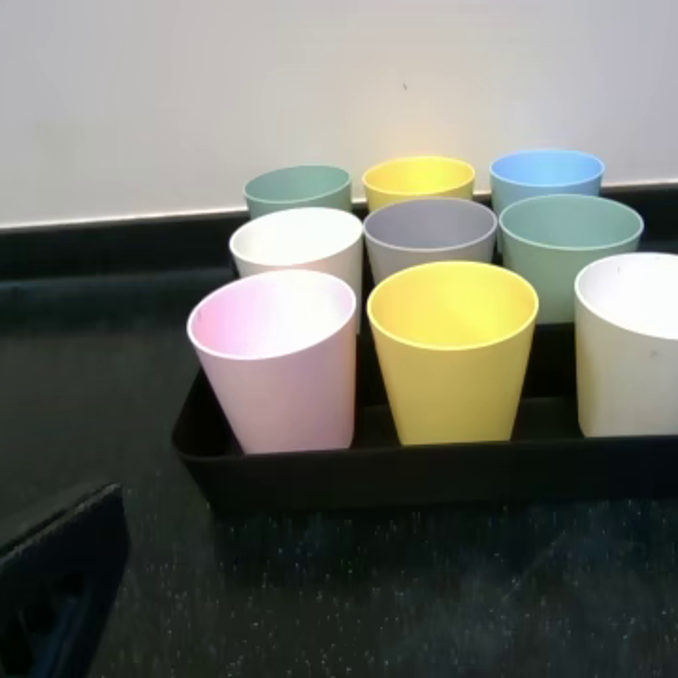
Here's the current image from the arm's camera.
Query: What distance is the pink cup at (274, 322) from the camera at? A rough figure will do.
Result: About 31 cm.
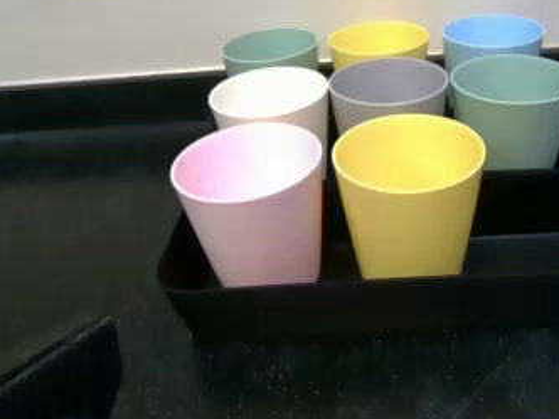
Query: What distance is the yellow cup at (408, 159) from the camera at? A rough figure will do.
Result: About 30 cm.
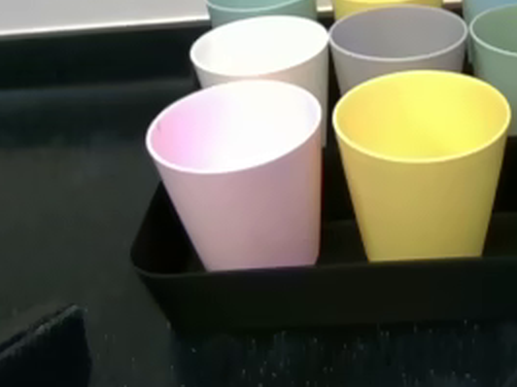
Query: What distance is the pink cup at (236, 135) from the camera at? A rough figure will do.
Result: About 31 cm.
